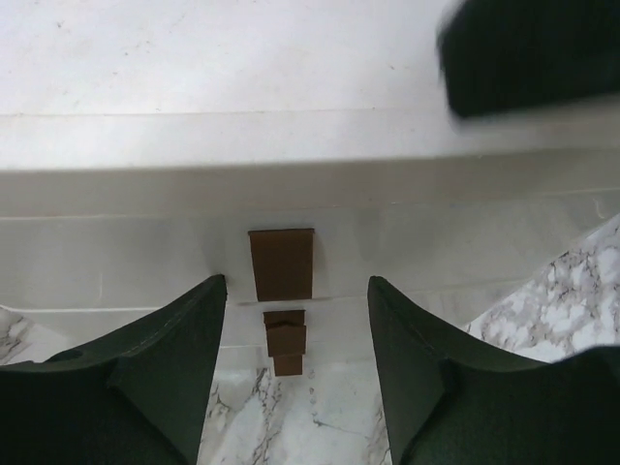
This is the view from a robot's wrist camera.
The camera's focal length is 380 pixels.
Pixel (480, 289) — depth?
About 199 millimeters.
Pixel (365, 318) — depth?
About 213 millimeters.
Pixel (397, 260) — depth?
About 152 millimeters.
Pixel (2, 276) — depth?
About 135 millimeters.
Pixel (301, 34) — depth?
About 125 millimeters.
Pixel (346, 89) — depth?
About 113 millimeters.
